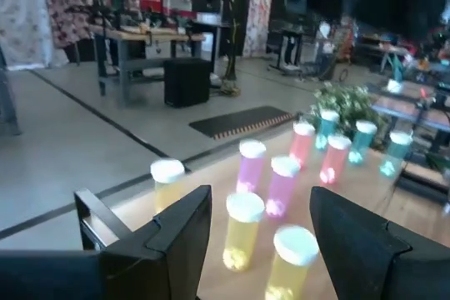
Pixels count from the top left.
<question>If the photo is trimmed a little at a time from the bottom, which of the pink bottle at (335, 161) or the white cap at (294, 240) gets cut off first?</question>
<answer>The white cap.</answer>
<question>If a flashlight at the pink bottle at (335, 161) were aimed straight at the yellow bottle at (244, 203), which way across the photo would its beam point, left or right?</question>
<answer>Left.</answer>
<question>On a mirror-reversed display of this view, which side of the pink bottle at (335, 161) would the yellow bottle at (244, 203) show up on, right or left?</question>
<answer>Right.</answer>
